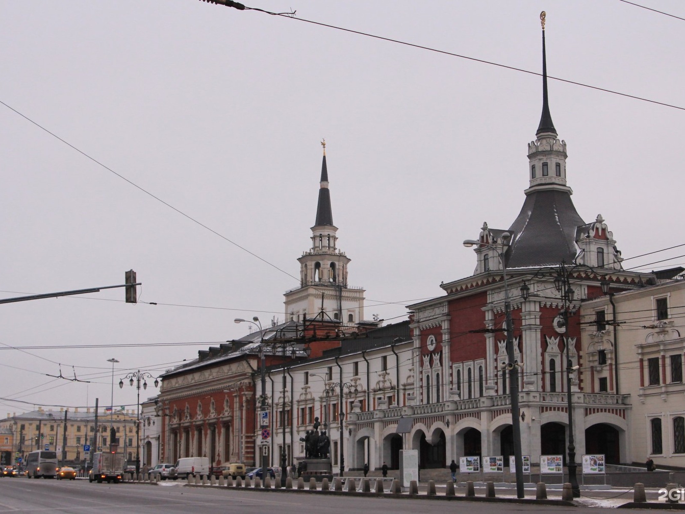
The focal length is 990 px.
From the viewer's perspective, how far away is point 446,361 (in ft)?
211

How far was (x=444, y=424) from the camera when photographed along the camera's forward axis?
59.7 meters

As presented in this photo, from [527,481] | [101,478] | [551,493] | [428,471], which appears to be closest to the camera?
[551,493]

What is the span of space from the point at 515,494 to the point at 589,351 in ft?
62.7

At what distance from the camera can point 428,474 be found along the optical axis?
5889cm

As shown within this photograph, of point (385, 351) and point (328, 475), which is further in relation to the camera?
point (385, 351)

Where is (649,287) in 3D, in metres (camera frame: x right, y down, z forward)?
(16.96, 1.69, 54.67)

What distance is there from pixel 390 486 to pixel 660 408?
15993 millimetres

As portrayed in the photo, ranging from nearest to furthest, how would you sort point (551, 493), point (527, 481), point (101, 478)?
point (551, 493)
point (527, 481)
point (101, 478)

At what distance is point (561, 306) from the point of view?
5932cm

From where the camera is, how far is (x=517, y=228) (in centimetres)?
6497

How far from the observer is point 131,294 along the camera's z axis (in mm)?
28077

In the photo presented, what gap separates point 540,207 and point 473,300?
793cm

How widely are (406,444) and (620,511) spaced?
114 feet

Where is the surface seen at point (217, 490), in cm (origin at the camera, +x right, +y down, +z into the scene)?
(-652, 1214, 5129)

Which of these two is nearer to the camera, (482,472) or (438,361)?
(482,472)

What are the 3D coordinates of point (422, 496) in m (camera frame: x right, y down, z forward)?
(3.25, 9.78, 40.35)

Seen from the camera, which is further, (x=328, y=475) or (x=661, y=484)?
(x=328, y=475)

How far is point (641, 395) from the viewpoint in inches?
2168

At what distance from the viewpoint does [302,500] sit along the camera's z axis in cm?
3600

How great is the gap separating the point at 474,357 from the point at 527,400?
26.7 ft

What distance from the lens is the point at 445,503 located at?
3582cm

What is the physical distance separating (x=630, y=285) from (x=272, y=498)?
31307mm
